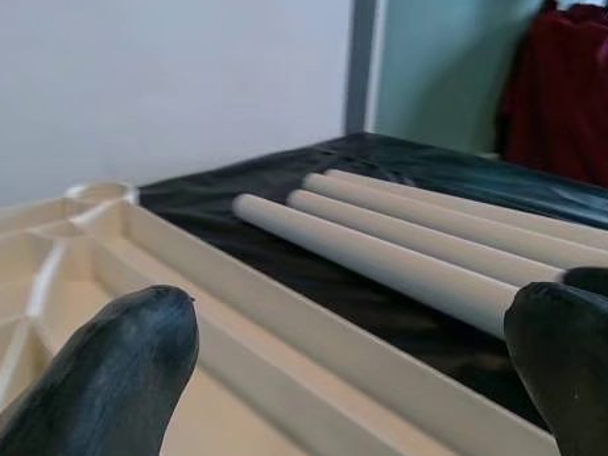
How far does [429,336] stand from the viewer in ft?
1.066

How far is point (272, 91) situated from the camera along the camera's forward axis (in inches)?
32.52

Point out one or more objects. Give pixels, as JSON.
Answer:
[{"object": "red garment", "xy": [598, 91]}]

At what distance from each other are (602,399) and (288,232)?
37.3 cm

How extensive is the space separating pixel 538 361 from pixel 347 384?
18.5 centimetres

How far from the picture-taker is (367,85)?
0.925 metres

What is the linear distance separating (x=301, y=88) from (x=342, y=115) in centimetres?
9.9

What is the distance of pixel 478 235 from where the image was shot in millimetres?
419

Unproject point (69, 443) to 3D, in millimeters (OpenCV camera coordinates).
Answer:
(-26, 24, 58)

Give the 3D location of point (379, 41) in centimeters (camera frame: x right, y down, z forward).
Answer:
(12.6, -31.0, 90.9)

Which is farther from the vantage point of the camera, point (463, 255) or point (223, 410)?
point (463, 255)

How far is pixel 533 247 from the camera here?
39.0cm

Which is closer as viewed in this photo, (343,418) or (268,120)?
(343,418)

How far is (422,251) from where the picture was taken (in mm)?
406

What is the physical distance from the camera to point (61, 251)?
0.375m

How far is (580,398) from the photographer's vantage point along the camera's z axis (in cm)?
7.7

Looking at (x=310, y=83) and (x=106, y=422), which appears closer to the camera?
(x=106, y=422)

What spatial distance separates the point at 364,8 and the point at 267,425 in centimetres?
79.6
